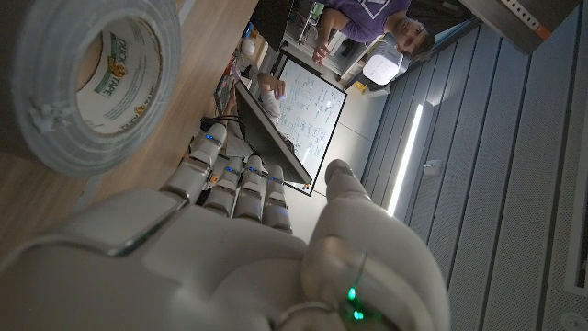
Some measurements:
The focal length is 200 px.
- The surface at [220, 28] from the surface at [132, 139], distance? Tell me briefly.
- roughly 0.30 meters
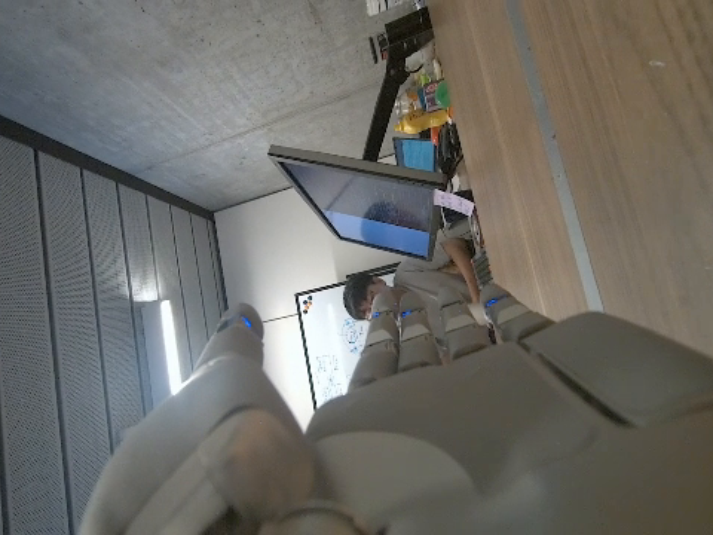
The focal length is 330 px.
- The surface at [28, 284] from the surface at [251, 213], distance? Tell me briefly.
- roughly 1.44 meters
